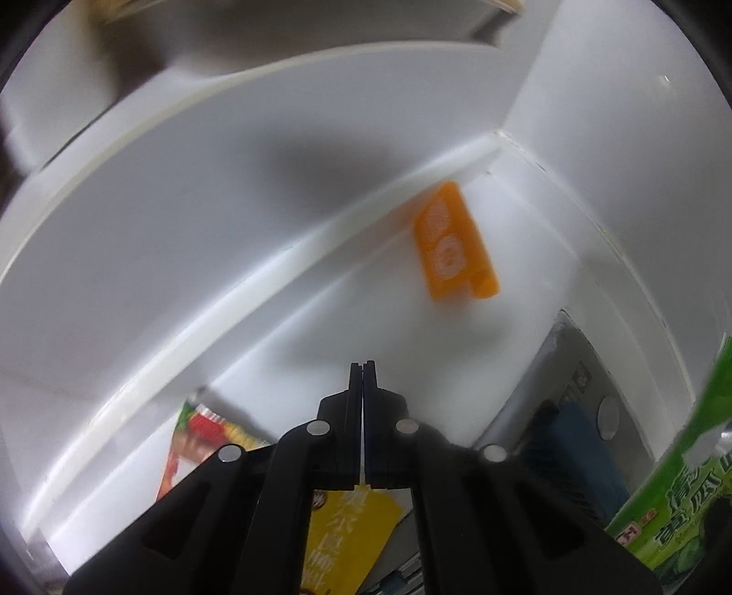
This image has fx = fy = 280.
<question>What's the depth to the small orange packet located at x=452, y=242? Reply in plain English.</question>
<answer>It's about 16 cm away.</answer>
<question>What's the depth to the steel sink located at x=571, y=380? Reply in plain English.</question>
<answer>It's about 17 cm away.</answer>
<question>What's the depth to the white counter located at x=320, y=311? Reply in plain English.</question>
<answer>It's about 17 cm away.</answer>
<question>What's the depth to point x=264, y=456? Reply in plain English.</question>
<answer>It's about 7 cm away.</answer>
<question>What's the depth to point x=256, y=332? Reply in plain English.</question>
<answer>It's about 15 cm away.</answer>
